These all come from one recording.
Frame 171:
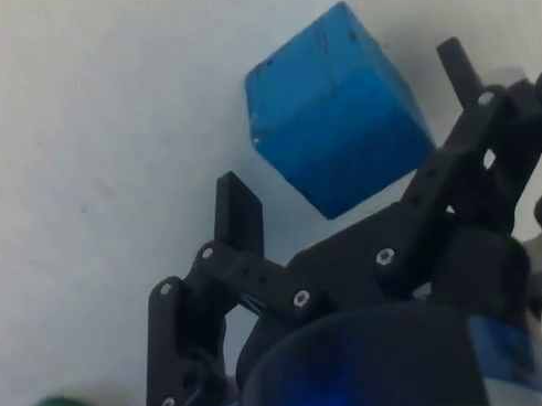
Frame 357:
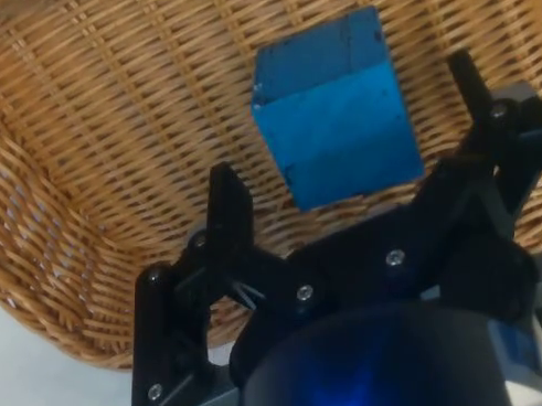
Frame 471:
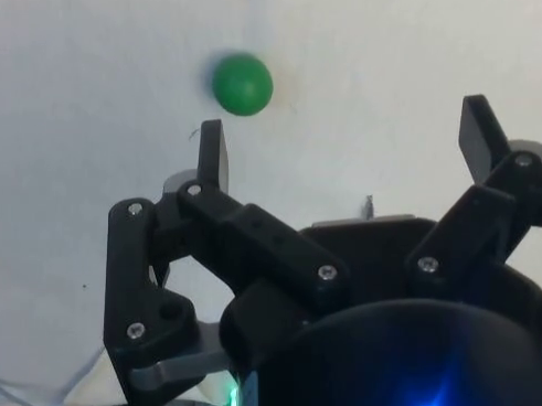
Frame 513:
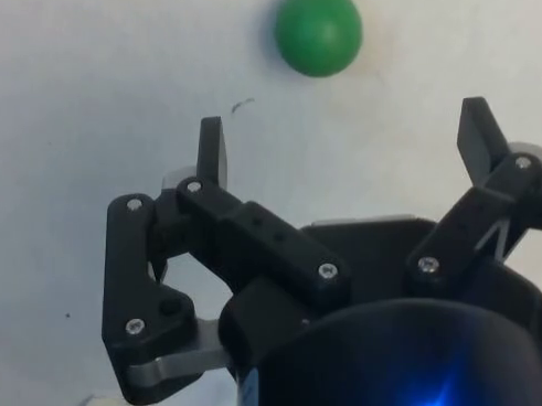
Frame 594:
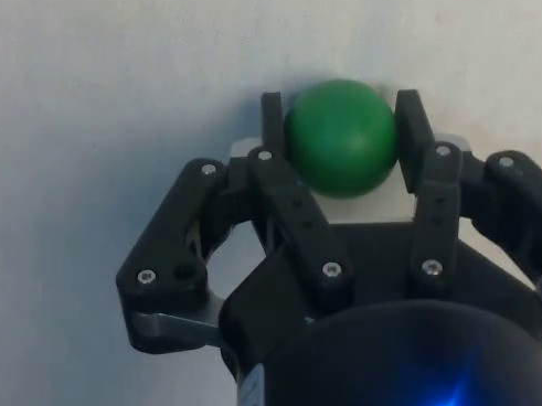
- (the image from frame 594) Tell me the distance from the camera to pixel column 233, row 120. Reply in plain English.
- Measured from the camera, pixel column 233, row 120 is 27.7 cm away.
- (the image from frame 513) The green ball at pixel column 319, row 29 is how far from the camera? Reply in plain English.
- The picture puts the green ball at pixel column 319, row 29 at a depth of 31.8 cm.
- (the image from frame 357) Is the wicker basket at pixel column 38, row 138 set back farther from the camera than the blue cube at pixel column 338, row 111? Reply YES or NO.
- YES
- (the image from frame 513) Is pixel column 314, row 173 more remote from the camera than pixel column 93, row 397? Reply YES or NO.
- NO
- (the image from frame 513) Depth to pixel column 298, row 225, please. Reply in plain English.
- The z-distance from the camera to pixel column 298, row 225 is 43.2 cm.
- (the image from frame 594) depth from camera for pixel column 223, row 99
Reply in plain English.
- The camera depth at pixel column 223, row 99 is 27.2 cm.
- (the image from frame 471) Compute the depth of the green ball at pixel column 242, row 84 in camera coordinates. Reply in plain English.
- The depth of the green ball at pixel column 242, row 84 is 46.1 cm.
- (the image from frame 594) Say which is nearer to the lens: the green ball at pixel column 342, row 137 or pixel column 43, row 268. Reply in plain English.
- Looking at the green ball at pixel column 342, row 137 and pixel column 43, row 268, the camera sits closer to the green ball at pixel column 342, row 137.
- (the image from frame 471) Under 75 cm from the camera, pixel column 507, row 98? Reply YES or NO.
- YES
